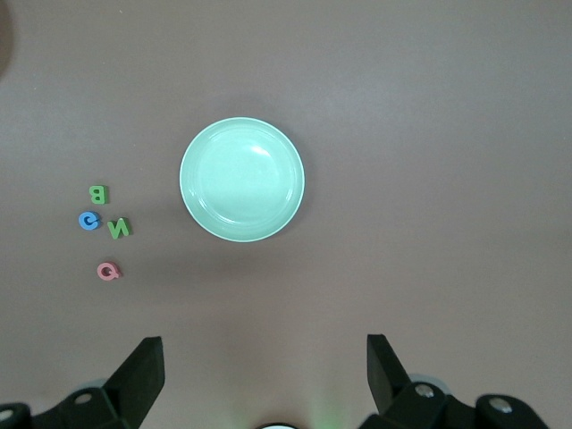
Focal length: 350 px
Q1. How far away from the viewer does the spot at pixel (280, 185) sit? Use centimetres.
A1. 57.2 cm.

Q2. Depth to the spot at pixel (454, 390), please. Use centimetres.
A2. 64.9 cm.

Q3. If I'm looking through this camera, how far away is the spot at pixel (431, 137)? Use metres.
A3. 0.559 m.

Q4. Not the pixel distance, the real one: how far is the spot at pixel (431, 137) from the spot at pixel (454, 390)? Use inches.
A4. 18.7 in.

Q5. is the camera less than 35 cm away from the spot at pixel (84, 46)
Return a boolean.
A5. False

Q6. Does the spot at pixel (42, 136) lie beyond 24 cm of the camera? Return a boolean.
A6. True

